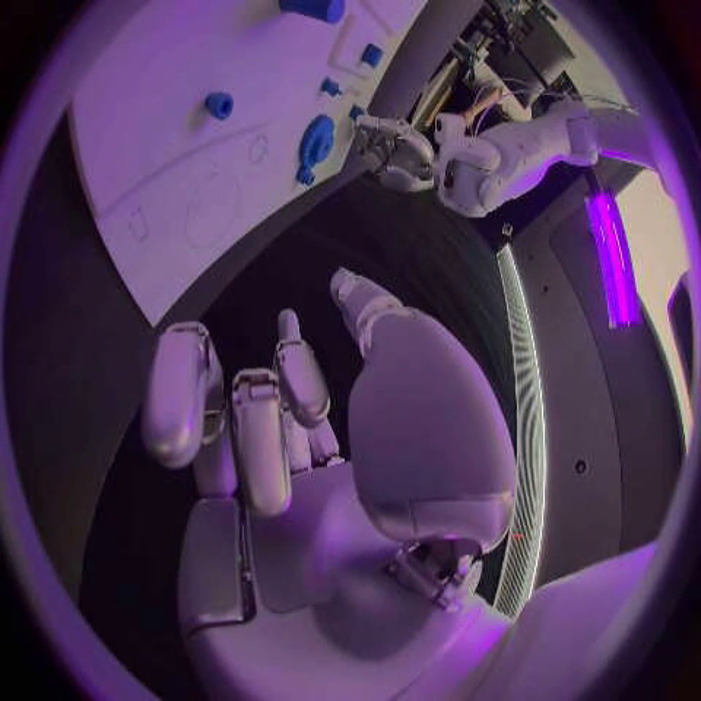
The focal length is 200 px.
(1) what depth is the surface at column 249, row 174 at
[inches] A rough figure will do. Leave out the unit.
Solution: 6
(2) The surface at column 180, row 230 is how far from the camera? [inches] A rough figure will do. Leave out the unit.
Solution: 4
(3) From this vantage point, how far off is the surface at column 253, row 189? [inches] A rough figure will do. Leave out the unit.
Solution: 7
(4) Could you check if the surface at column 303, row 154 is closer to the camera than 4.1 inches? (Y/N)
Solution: N.
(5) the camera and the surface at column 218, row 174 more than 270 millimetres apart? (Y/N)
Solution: N.
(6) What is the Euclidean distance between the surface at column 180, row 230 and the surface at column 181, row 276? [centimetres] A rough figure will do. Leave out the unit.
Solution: 4
